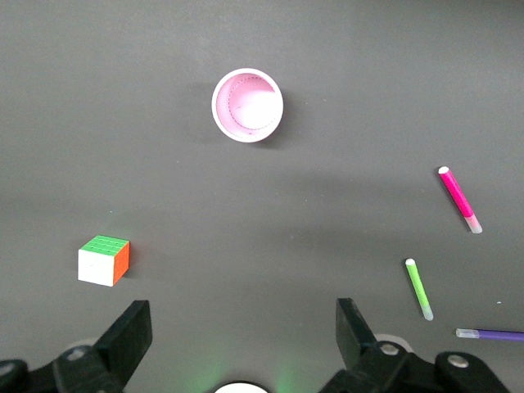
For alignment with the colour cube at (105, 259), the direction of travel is left.
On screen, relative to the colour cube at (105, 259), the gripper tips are lower.
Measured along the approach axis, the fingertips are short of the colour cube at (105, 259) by 35.6 centimetres.
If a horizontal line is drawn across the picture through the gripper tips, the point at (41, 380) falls below it.
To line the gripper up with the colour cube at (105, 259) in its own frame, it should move 25.6 centimetres to the left and 6.8 centimetres down.
